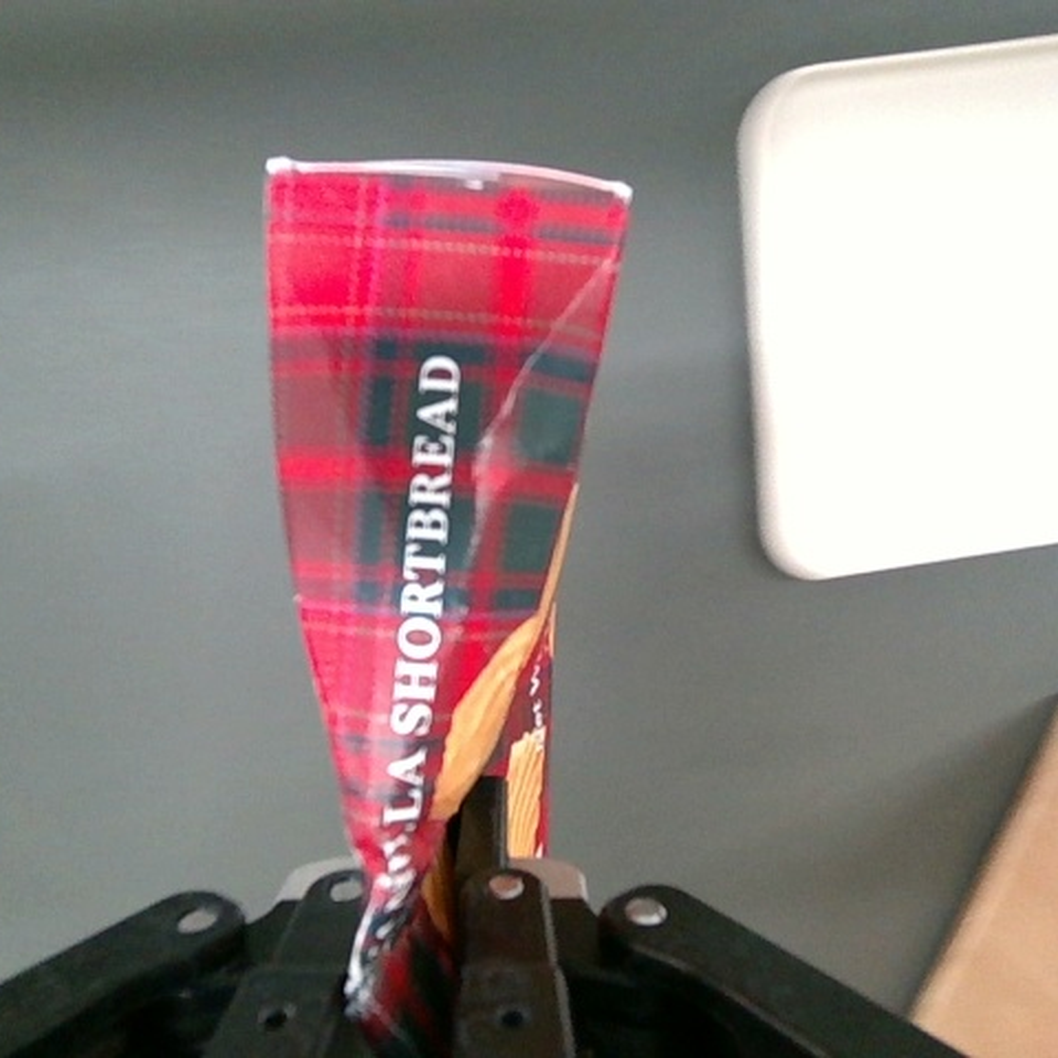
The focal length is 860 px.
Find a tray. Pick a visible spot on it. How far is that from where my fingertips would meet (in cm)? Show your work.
Where the fingertips would meet: at (438, 814), depth ≈ 16.3 cm
Tray: at (981, 307), depth ≈ 46.6 cm
Forward = object depth − fingertip depth = 46.6 − 16.3 = 30.3 cm
Right of the fingertips ≈ 27.5 cm
Down from the fingertips ≈ -18.0 cm
Distance = √(forward² + right² + down²) = √(30.3² + 27.5² + (-18.0)²) = 44.7 cm
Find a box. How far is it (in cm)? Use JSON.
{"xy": [444, 483], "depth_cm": 9.6}
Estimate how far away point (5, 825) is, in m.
0.494
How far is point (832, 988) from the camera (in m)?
0.094
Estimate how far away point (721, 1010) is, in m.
0.091
